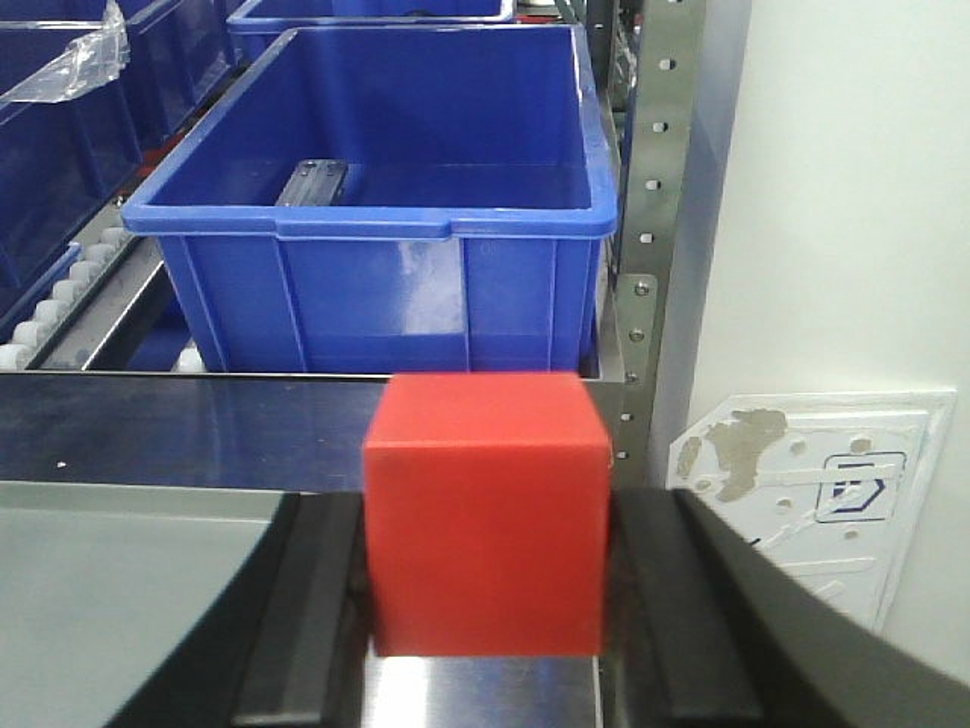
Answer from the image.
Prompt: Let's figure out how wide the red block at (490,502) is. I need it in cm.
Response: 3.5

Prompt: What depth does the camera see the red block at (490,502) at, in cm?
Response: 10.5

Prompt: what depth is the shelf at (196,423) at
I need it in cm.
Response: 54.0

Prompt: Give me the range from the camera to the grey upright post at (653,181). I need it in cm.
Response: 65.8

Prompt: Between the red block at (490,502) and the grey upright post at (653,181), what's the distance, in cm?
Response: 59.5

